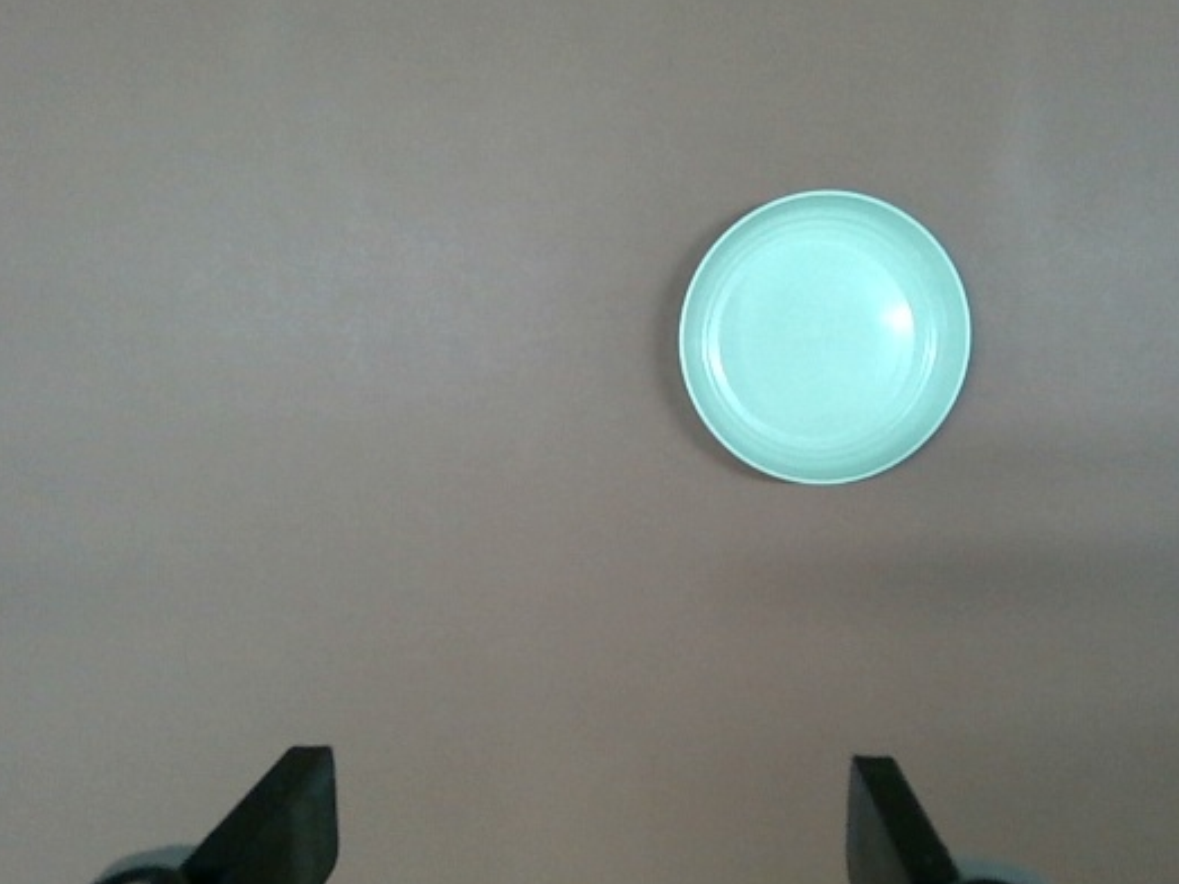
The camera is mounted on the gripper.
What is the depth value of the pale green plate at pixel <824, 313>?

61.4 cm.

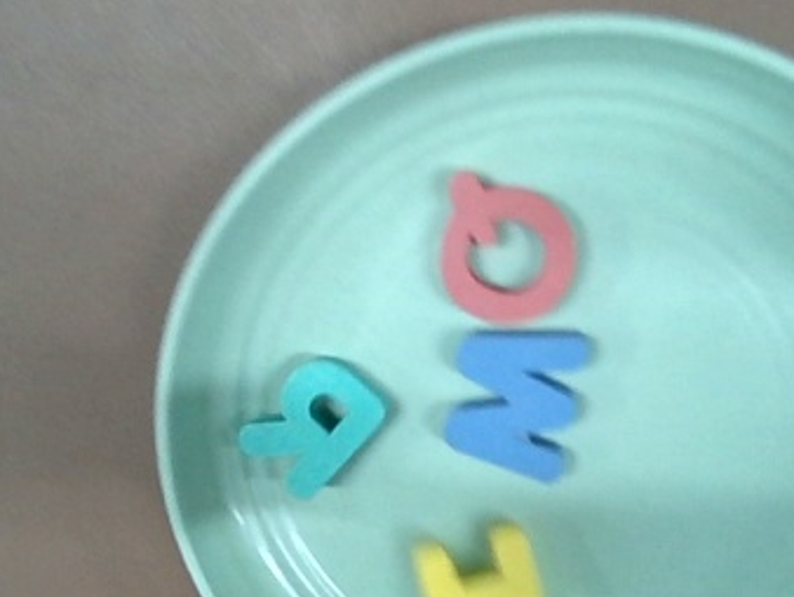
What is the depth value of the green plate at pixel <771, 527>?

23.2 cm.

